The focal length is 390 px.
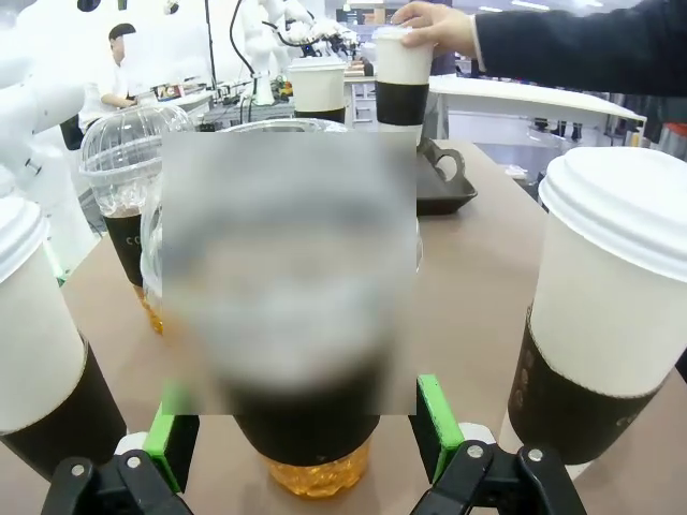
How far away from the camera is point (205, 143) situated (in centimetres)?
9.0

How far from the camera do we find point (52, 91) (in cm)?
50.1

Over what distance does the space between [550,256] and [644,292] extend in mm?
43

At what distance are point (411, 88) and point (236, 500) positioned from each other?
1.493ft

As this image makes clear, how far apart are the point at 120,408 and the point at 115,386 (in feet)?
0.08

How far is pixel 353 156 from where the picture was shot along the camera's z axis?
9.7 centimetres

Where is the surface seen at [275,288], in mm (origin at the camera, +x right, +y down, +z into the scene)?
(-17, 5, 96)

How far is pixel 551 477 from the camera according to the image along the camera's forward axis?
0.263 feet

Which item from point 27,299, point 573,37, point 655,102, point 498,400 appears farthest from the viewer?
point 655,102

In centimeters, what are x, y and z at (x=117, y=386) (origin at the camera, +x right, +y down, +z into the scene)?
(-17.1, 9.0, 25.1)

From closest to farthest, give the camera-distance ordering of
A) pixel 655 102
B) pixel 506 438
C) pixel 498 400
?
pixel 506 438 → pixel 498 400 → pixel 655 102

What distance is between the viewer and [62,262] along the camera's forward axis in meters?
0.61

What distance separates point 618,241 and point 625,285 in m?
0.01

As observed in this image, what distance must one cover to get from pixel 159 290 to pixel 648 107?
9.355 feet

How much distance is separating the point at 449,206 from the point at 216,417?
1.117ft

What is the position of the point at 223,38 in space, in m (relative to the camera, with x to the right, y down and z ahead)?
(-0.770, -1.471, 2.110)

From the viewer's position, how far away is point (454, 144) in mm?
735

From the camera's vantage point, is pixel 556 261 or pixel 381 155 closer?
pixel 381 155

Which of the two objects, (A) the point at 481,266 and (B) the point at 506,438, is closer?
(B) the point at 506,438

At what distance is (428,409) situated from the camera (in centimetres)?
12.0

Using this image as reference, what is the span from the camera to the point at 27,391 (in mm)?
114

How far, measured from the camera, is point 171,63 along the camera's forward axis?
6.590 feet

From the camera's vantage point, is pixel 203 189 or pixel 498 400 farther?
pixel 498 400
